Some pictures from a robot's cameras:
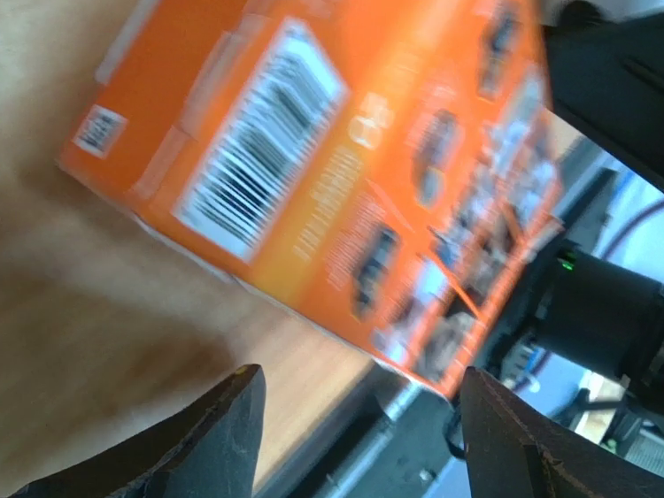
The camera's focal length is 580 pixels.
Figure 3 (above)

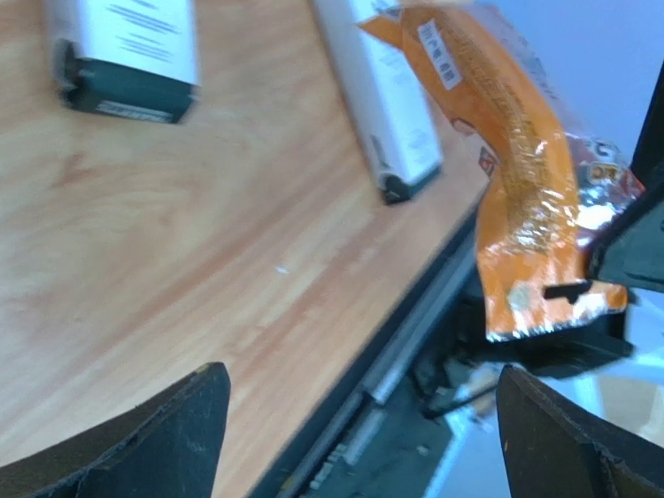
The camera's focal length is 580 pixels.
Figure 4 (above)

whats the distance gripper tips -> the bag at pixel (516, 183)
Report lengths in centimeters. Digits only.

9.2

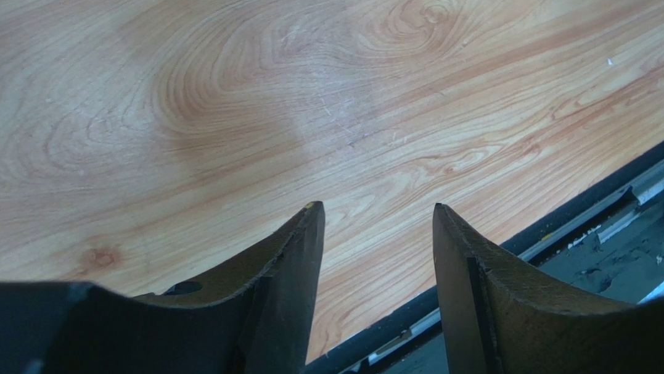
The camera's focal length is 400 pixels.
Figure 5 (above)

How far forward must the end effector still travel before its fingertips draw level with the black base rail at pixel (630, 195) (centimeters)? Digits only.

12.7

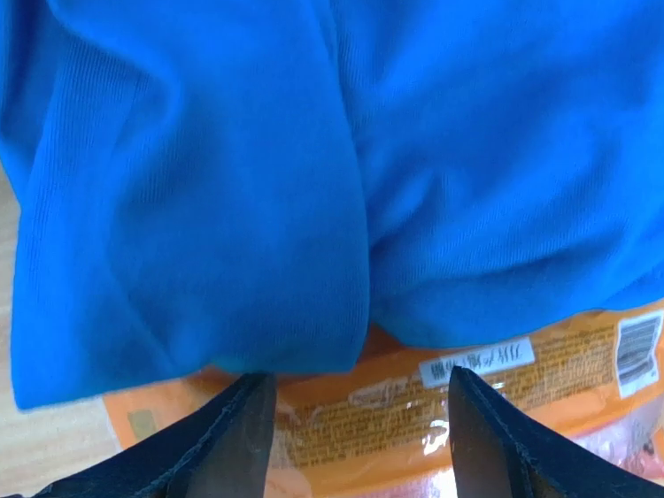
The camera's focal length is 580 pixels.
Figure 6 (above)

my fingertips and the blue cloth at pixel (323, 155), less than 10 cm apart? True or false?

True

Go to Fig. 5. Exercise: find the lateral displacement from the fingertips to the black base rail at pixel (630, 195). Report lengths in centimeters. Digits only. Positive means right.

22.4

